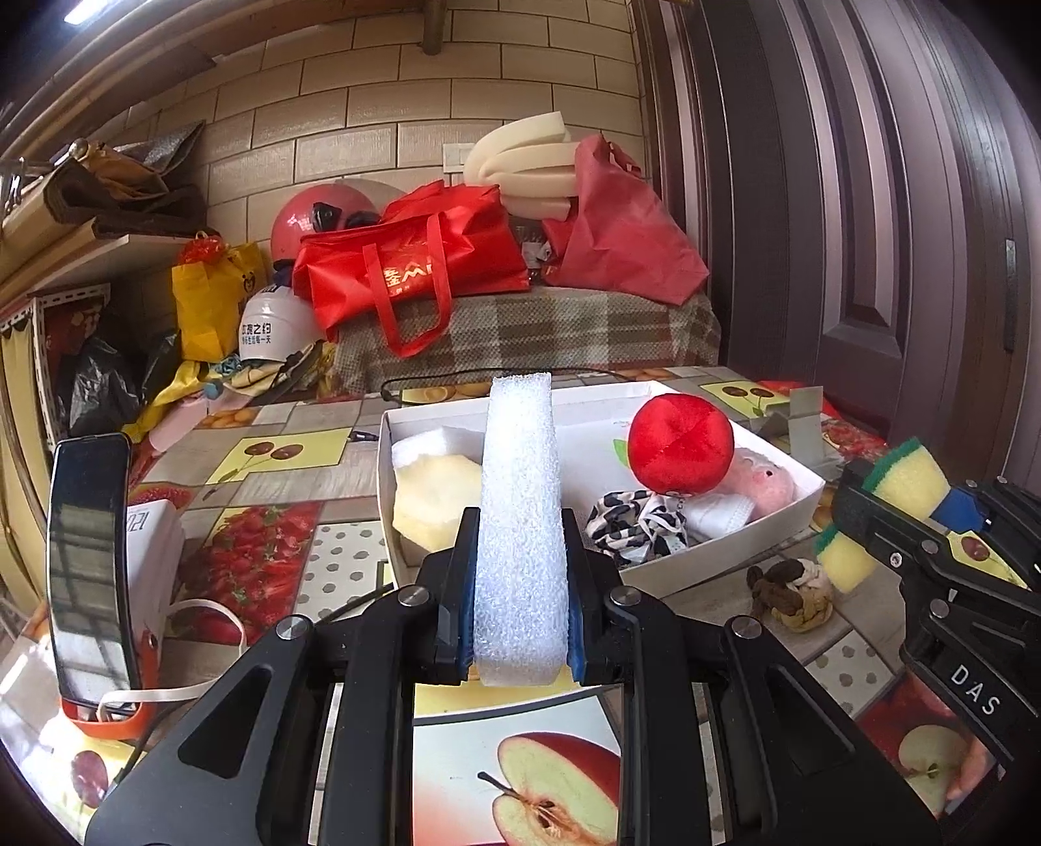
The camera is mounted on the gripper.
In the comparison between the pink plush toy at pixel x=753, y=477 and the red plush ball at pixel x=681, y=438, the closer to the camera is the red plush ball.
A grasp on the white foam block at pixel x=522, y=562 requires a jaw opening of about 20 mm.
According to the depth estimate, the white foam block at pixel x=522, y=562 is 88 mm from the camera.
